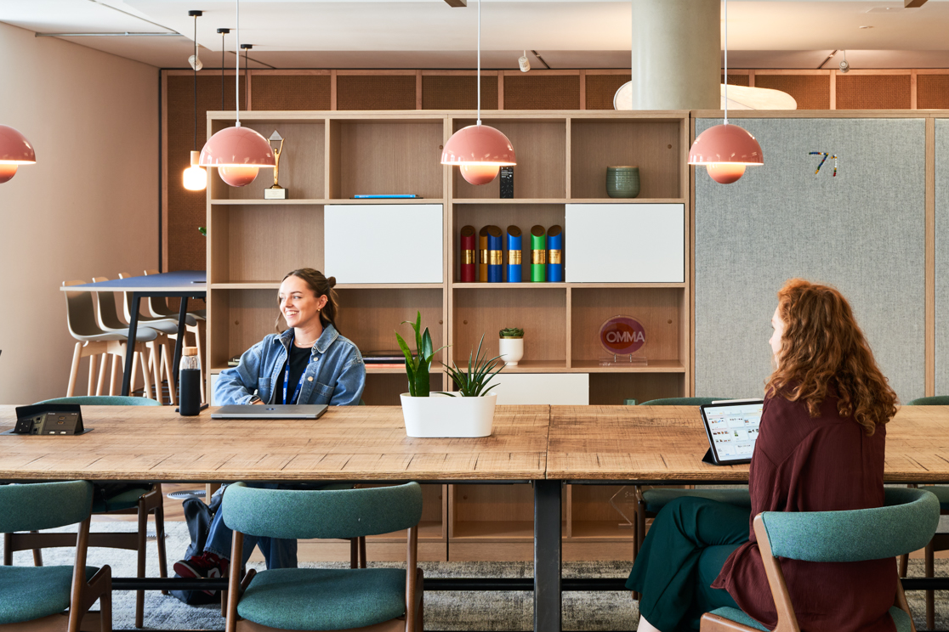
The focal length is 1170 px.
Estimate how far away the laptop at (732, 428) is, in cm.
361.5
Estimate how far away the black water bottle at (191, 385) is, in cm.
428.9
